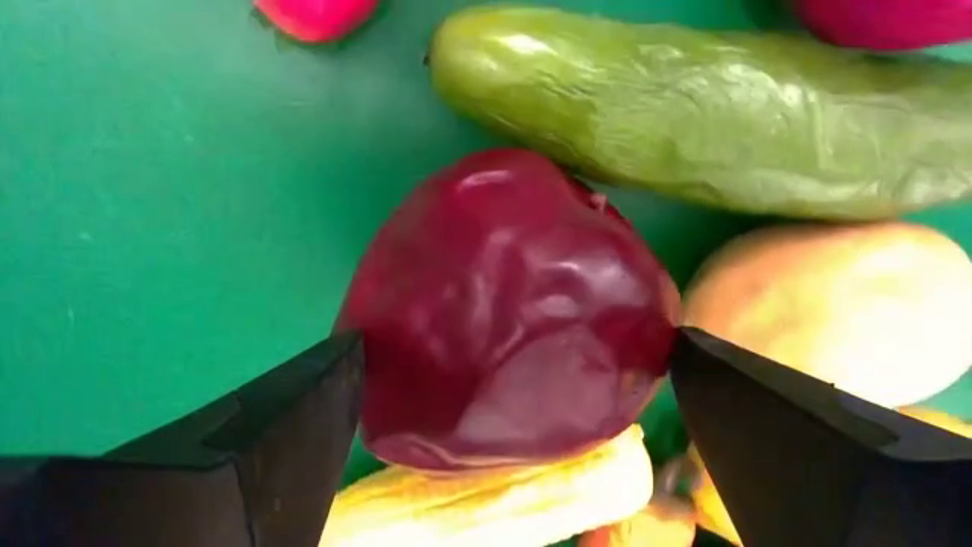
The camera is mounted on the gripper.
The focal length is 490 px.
> If a ripple spread out evenly in all directions from the camera, which object would it pass second, the dark red fruit near <509, 335> or the yellow fruit near <486, 494>? Return JSON.
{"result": "the yellow fruit"}
> If the true camera distance of the dark red fruit near <509, 335> were mistakenly recorded as the distance of the yellow fruit near <486, 494>, would the recorded value for the yellow fruit near <486, 494> be too low or too high? Return JSON.
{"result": "too low"}
> If you number the objects in this photo along a horizontal line so that the green cucumber near <699, 114> gets a larger number than the yellow fruit near <486, 494>, do you start counting from the left or right? Return JSON.
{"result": "left"}
> If you crop this photo from the top edge downward, is the dark red fruit near <509, 335> the last of the two to be cut away, compared with the yellow fruit near <486, 494>? Return JSON.
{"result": "no"}
